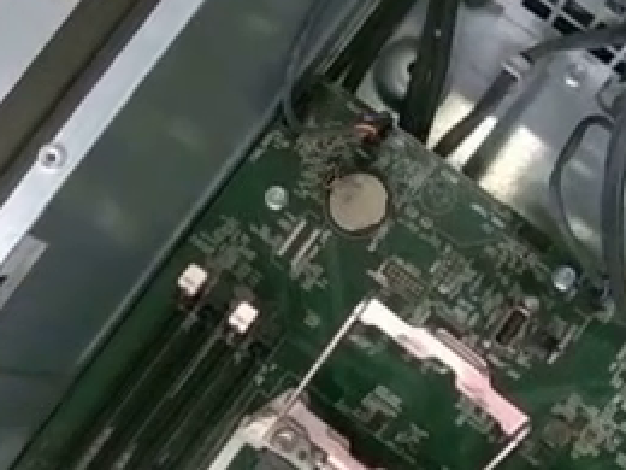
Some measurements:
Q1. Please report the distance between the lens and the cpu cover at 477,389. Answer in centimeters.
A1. 27.1

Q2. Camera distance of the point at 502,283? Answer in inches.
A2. 12.8

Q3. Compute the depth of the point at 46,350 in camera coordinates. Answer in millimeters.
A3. 275

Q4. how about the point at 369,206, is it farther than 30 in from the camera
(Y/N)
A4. N.

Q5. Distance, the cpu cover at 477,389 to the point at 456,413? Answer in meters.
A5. 0.048

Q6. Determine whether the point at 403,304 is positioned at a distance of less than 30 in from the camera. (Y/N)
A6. Y.

